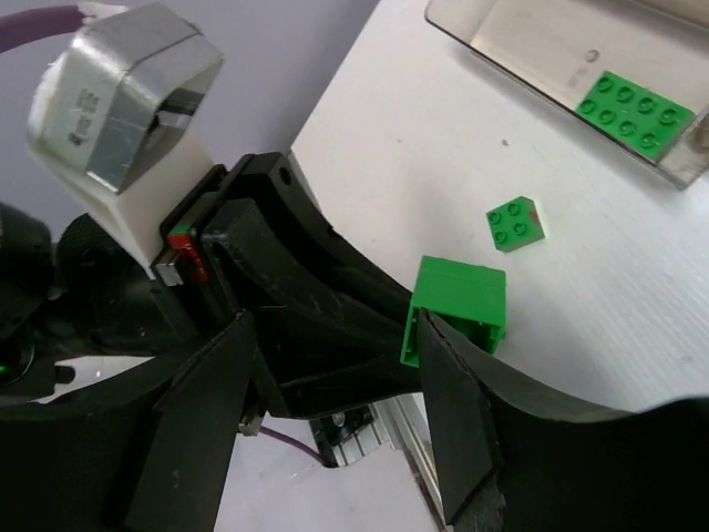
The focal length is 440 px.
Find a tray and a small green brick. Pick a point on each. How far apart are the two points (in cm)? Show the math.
Tray: at (532, 44), depth ≈ 34.1 cm
Small green brick: at (515, 223), depth ≈ 31.9 cm
Gap across the image ≈ 14.6 cm
Depth gap = 34.1 − 31.9 = 2.2 cm
Distance = √(gap across the image² + depth gap²) = √(14.6² + 2.2²) = 14.8 cm
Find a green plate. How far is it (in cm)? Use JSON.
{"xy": [634, 111], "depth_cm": 27.3}
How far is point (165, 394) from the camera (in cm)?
8.1
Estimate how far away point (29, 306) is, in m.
0.164
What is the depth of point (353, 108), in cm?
50.2
